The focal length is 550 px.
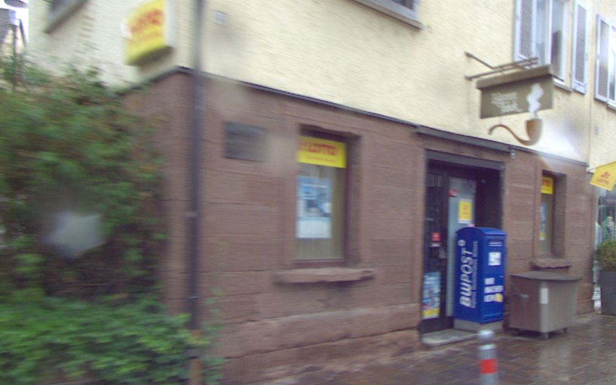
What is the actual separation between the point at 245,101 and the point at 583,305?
7.24 metres

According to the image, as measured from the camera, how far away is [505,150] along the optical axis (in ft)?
24.9

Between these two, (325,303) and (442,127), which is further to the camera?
(442,127)

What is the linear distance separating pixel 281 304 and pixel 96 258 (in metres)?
1.67

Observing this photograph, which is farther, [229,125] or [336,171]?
[336,171]

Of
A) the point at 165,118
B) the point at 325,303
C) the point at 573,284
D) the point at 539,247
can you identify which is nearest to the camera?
the point at 165,118

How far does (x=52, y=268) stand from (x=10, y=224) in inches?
31.0

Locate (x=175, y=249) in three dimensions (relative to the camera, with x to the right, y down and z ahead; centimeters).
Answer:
(-106, 45, 448)

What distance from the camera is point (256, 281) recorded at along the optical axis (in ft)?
16.3

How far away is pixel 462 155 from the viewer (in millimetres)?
6999

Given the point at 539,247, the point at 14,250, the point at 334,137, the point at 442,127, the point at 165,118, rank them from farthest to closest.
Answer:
the point at 539,247 > the point at 442,127 > the point at 334,137 > the point at 165,118 > the point at 14,250

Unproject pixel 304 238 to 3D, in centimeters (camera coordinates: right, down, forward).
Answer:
(-3, 47, 586)

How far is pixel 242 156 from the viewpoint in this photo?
16.1 ft

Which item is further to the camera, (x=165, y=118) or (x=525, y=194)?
(x=525, y=194)

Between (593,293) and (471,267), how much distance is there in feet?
12.1

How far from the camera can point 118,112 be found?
4.52 m

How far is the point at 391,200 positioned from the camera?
20.1 ft

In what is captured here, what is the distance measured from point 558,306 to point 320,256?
3.74 meters

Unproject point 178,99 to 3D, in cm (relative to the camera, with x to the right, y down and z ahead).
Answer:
(-104, -71, 456)

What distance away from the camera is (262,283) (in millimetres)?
5009

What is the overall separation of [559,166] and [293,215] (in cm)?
542

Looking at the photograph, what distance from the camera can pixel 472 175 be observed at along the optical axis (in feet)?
25.3

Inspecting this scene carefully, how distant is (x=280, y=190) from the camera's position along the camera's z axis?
17.0 ft
